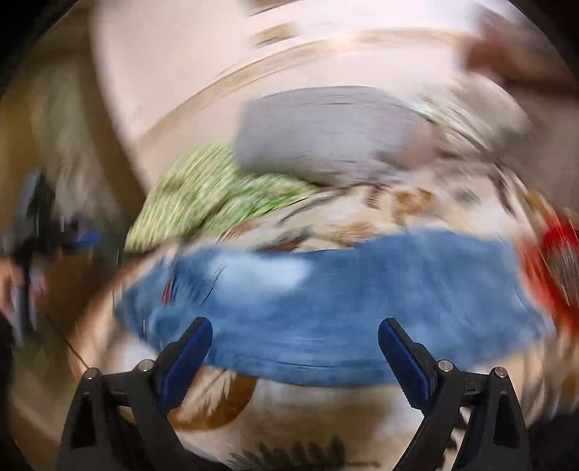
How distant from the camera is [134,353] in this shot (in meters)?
0.286

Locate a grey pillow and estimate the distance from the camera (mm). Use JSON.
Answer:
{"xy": [325, 126], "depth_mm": 591}

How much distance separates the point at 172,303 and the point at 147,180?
126.5 centimetres

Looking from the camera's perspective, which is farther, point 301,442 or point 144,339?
point 144,339

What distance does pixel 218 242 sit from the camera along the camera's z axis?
564 mm

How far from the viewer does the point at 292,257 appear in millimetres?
309

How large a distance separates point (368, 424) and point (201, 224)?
0.672 m

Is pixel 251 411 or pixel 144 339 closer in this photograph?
pixel 251 411

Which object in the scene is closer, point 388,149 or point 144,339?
point 144,339

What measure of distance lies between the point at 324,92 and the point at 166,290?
768 mm

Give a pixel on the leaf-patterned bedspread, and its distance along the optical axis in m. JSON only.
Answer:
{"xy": [224, 398], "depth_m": 0.206}

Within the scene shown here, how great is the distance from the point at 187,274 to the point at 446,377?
36.4 cm

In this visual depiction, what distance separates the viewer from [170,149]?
1.046 m

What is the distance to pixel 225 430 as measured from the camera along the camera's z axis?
178 millimetres

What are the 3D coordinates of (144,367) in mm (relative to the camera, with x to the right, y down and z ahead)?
(-60, 45, 66)

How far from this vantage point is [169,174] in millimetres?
748

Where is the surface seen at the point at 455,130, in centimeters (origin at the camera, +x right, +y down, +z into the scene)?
(55.3, -42.3, 51.4)

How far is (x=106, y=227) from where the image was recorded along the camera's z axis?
34.37 inches

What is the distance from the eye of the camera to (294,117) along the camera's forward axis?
25.19 inches

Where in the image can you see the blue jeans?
[344,300]
